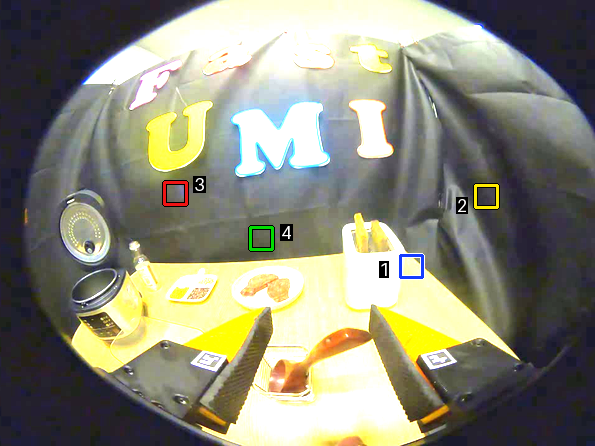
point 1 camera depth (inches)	20.3
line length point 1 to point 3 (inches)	36.3
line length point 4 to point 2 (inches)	36.0
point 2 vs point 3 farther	point 3
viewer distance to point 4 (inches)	31.6
